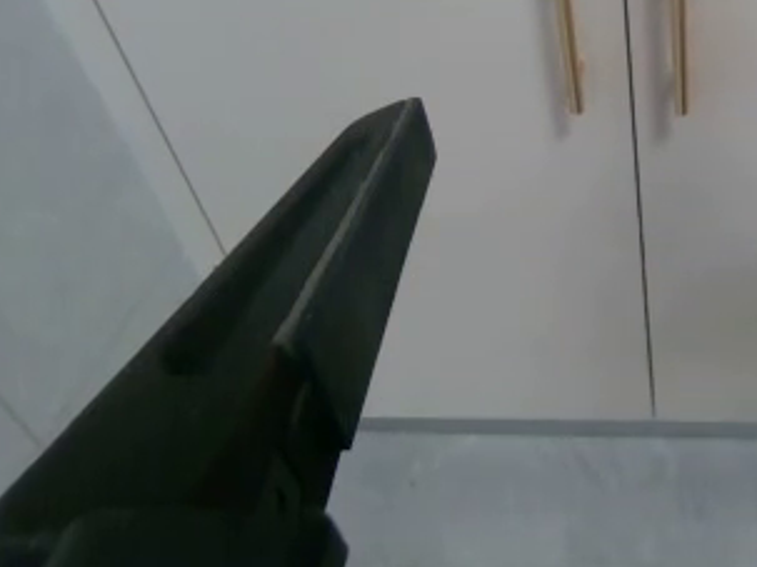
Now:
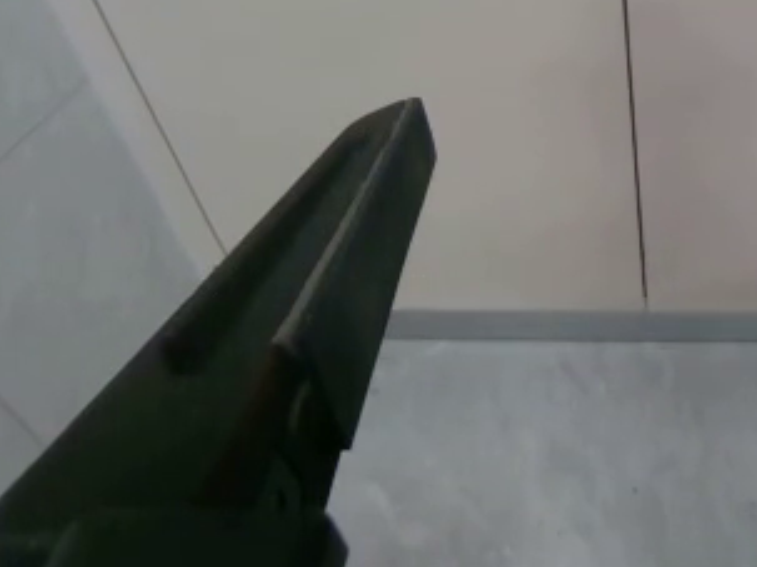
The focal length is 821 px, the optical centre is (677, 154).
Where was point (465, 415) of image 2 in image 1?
[492, 503]
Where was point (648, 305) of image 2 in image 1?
[655, 413]
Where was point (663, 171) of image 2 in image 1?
[669, 313]
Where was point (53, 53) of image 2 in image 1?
[151, 228]
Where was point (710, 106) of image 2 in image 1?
[710, 267]
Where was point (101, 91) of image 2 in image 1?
[187, 251]
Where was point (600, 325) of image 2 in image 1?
[611, 421]
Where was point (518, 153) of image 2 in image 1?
[544, 299]
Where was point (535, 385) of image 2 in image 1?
[554, 475]
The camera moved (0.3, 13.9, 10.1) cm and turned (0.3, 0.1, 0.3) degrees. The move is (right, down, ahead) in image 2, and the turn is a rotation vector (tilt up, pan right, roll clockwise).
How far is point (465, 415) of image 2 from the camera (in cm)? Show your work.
Same point in image 1: (492, 503)
Lens distortion: small
Corrected for the turn = (492, 503) rotated by (-0.3, -0.1, -0.3) degrees = (492, 509)
Parallax in y = 509 − 415 = 94 px
Pixels from centre = 509 − 154 = 355 px
Depth = (focal length × move down − pixels from centre × move ahead) ÷ parallax = (821 × 13.9 − 355 × 10.1) ÷ 94 = (11411.9 − 3585.5) ÷ 94 = 7826.4 ÷ 94 = 83.3 cm
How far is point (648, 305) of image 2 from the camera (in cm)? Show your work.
Same point in image 1: (655, 413)
Lens distortion: small
Corrected for the turn = (655, 413) rotated by (-0.3, -0.1, -0.3) degrees = (655, 418)
Parallax in y = 418 − 305 = 113 px
Pixels from centre = 418 − 154 = 264 px
Depth = (focal length × move down − pixels from centre × move ahead) ÷ parallax = (821 × 13.9 − 264 × 10.1) ÷ 113 = (11411.9 − 2666.4) ÷ 113 = 8745.5 ÷ 113 = 77.4 cm
